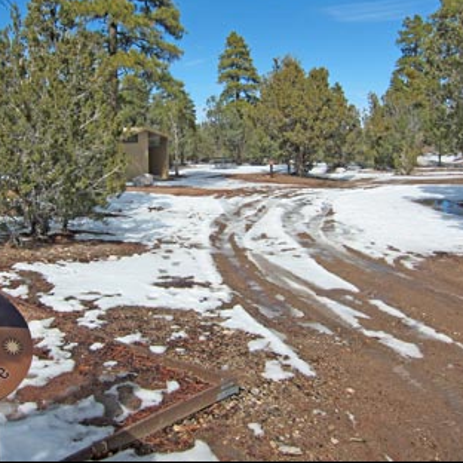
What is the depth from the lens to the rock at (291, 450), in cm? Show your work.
Edge pixels: (277, 449), (302, 451)
Actual size across the line of sight: about 12.7 cm
Apparent size = sqrt((302 - 277)^2 + (451 - 449)^2) = 25 px
Focal length: about 490 px
Depth = focal length * actual size / apparent size = 490 * 12.7 / 25 = 248.9 cm
